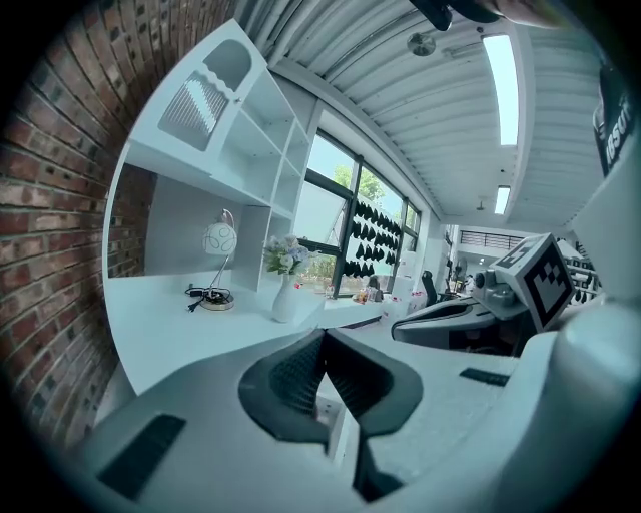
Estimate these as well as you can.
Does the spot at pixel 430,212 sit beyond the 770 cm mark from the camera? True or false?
False
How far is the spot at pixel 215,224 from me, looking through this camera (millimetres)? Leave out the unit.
484
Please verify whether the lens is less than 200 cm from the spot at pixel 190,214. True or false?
True
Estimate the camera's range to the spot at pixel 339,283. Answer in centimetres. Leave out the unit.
222.5
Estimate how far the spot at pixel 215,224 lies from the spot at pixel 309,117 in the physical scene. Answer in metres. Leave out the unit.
1.595
